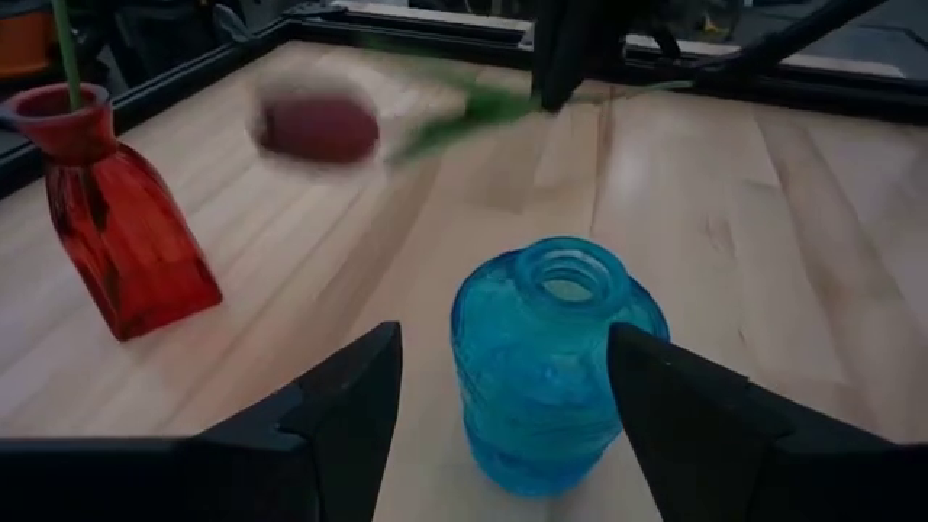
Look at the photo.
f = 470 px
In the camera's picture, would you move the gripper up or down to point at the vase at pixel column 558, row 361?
down

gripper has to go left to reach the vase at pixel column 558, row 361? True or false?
false

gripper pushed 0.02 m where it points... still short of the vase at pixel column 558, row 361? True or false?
true

